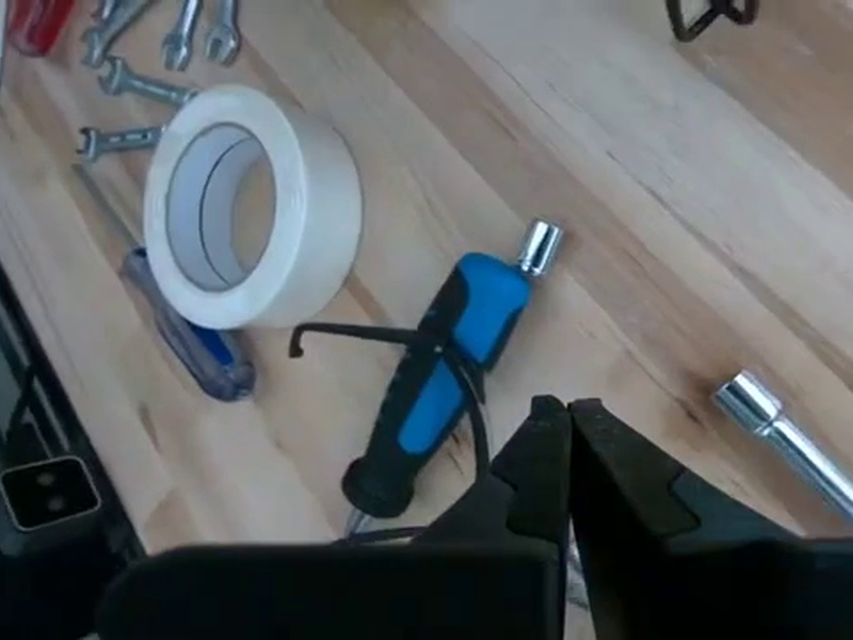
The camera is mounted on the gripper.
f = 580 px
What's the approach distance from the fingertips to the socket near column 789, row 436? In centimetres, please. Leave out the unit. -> 7.3
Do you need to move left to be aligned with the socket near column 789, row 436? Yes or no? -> No
